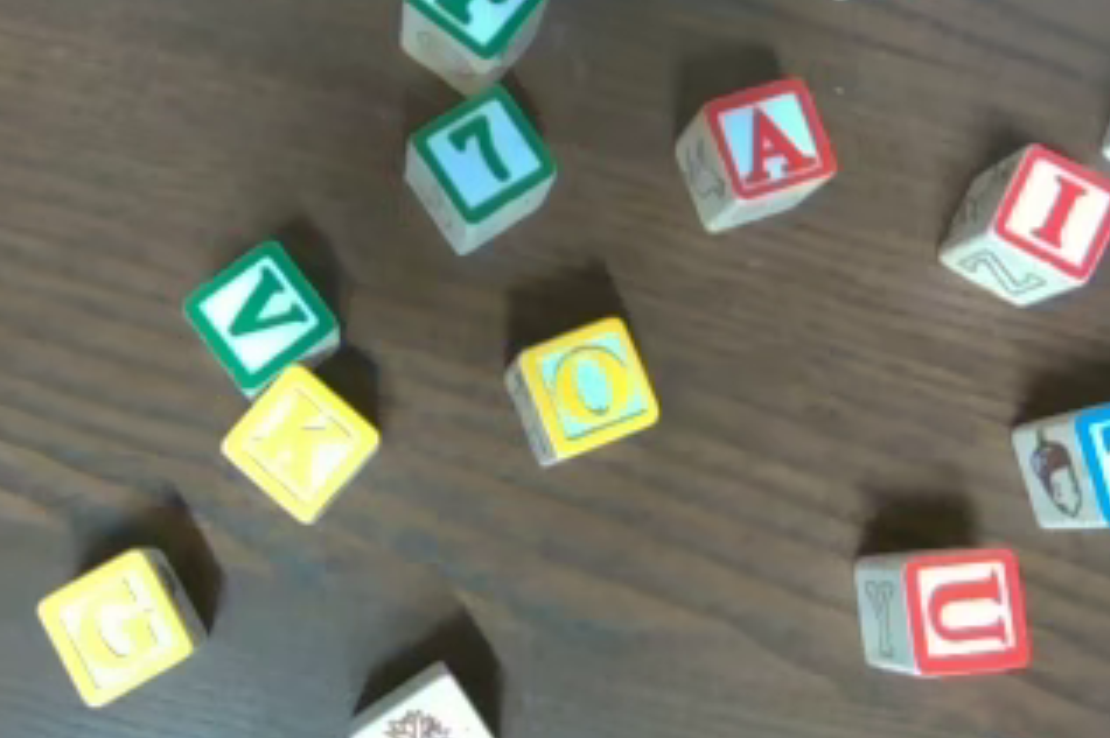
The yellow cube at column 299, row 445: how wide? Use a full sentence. The yellow cube at column 299, row 445 is roughly 3.0 centimetres across.
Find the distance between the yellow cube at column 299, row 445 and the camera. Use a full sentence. The depth of the yellow cube at column 299, row 445 is 29.1 centimetres.
